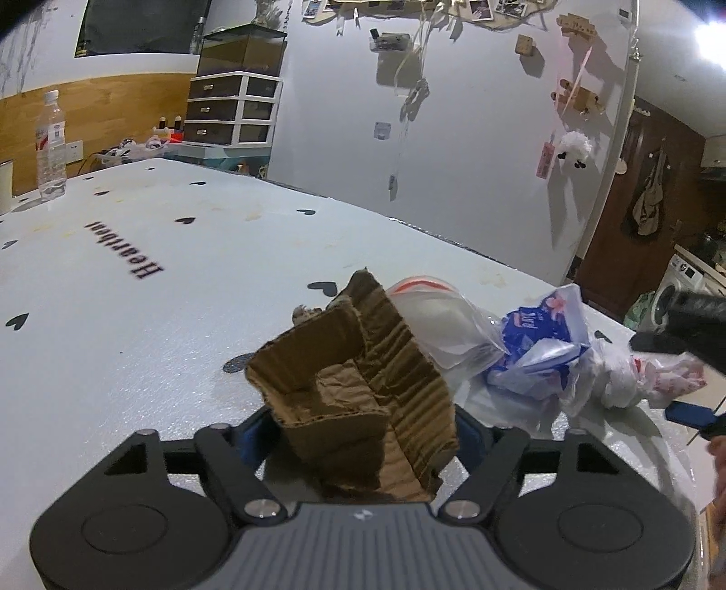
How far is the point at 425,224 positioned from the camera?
1.01 metres

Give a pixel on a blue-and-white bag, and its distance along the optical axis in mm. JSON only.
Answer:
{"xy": [539, 344], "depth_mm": 191}

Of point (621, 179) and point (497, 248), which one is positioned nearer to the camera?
point (497, 248)

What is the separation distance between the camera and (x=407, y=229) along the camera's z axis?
0.48 meters

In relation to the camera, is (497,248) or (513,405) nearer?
(513,405)

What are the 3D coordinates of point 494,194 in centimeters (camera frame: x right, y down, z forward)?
(37.4, -38.6, 85.3)

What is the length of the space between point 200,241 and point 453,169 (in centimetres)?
80.1

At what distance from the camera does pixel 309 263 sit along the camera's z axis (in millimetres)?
326

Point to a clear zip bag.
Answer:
[435, 317]

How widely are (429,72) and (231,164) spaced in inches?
29.64

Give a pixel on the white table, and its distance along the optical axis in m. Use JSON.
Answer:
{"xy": [135, 317], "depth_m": 0.210}

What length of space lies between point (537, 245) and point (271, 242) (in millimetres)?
788

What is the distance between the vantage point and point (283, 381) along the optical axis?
137 millimetres

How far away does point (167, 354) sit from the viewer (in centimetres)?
18.9

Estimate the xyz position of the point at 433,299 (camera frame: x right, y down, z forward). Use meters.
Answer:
(0.041, -0.018, 0.192)

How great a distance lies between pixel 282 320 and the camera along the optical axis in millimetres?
241

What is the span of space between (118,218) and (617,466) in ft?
1.75

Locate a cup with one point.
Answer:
(4, 181)

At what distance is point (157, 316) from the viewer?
217 millimetres

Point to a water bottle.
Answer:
(51, 145)

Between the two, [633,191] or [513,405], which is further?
[633,191]

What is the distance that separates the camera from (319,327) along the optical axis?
5.39 inches
